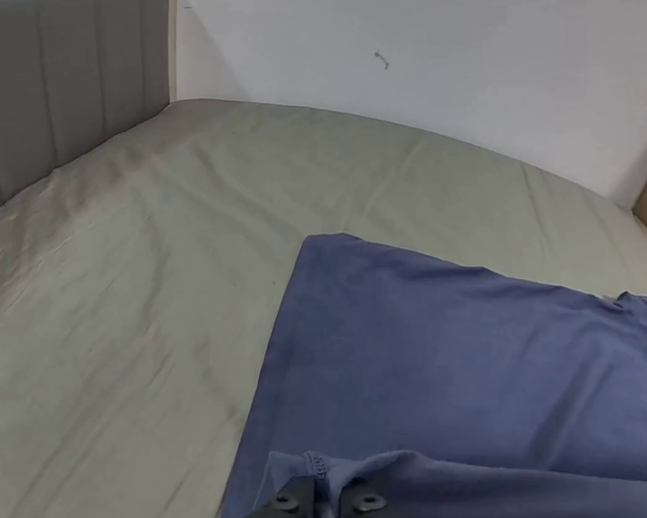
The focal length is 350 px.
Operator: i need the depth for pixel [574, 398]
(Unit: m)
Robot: Roughly 0.261m
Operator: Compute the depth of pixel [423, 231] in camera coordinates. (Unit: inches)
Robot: Roughly 18.0in
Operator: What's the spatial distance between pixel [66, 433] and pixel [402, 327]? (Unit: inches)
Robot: Roughly 11.5in
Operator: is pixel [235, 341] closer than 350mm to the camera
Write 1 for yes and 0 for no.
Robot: 1
